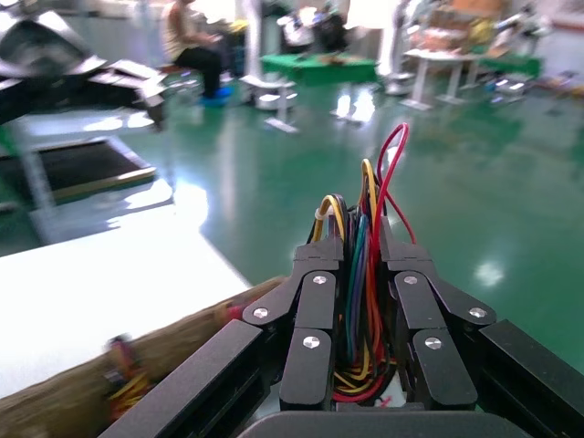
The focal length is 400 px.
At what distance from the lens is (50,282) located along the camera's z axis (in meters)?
0.875

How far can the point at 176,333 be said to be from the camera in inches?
17.65

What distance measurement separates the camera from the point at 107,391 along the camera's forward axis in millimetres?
412

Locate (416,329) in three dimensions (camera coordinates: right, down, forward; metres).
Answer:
(0.029, 0.026, 0.089)

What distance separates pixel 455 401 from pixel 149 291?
857 millimetres

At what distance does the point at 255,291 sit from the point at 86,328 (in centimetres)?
43.8

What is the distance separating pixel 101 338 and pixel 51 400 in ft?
1.308

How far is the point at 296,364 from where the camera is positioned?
8.2 centimetres

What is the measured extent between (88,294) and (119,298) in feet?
0.219

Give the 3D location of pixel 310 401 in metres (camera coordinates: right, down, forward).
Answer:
(0.004, 0.034, 0.073)

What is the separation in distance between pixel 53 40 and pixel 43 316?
0.579 m

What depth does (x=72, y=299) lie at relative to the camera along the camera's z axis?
83.3 centimetres

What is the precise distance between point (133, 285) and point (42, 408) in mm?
507

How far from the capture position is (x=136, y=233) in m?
1.034

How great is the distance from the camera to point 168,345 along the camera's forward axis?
44.5cm

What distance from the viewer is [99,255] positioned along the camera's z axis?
953 millimetres

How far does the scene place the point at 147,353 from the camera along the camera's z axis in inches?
17.02

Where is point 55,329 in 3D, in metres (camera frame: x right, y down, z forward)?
(-0.429, 0.203, 0.766)
